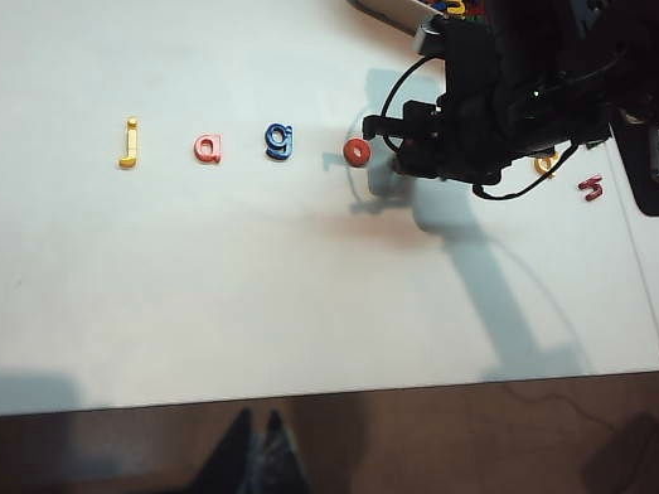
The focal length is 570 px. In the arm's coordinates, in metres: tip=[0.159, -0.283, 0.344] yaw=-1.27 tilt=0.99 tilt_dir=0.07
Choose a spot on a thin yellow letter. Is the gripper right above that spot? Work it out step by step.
Thin yellow letter: pixel (129, 143)
Spot straight below the gripper: (95, 468)
Offset right in the image ≈ -0.033 m (measured parallel to the ground, though from here the point appears right of the landing spot)
Offset up in the image ≈ 0.224 m
Image right, in the arm's axes = (cos(yaw), sin(yaw)) = (cos(-1.27), sin(-1.27)) = (0.296, -0.955)
Image up, in the arm's axes = (-sin(yaw), cos(yaw)) = (0.955, 0.296)
Move = offset right × image right + offset up × image up = -0.033 × (0.296, -0.955) + 0.224 × (0.955, 0.296) = (0.204, 0.098) m
New position = tip + move = (0.159, -0.283) + (0.204, 0.098) = (0.363, -0.185) m
Distance to move = √(0.204² + 0.098²) = 0.226 m
Lined up (within 0.02 m)? 0.226 ≥ 0.02, so no
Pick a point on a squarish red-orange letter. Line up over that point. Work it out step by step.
Squarish red-orange letter: pixel (206, 149)
Spot straight below the gripper: (95, 468)
Offset right in the image ≈ 0.025 m
Offset up in the image ≈ 0.232 m
Image right, in the arm's axes = (cos(yaw), sin(yaw)) = (cos(-1.27), sin(-1.27)) = (0.296, -0.955)
Image up, in the arm's axes = (-sin(yaw), cos(yaw)) = (0.955, 0.296)
Move = offset right × image right + offset up × image up = 0.025 × (0.296, -0.955) + 0.232 × (0.955, 0.296) = (0.229, 0.045) m
New position = tip + move = (0.159, -0.283) + (0.229, 0.045) = (0.388, -0.238) m
Distance to move = √(0.229² + 0.045²) = 0.233 m
Lined up before the move (within 0.02 m)? 0.233 ≥ 0.02, so no
